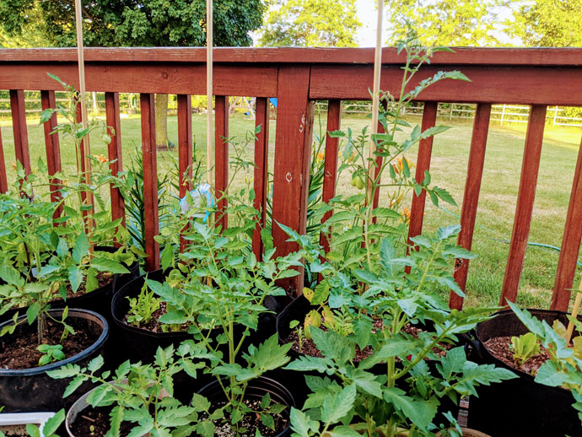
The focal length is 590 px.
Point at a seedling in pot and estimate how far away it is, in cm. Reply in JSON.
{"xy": [142, 307], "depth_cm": 156.8}
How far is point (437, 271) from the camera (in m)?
1.151
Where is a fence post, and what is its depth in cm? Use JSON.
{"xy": [291, 161], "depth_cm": 166.5}
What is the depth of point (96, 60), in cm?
177.8
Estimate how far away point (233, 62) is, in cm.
164.1
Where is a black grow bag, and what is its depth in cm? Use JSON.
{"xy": [299, 377], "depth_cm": 137.6}
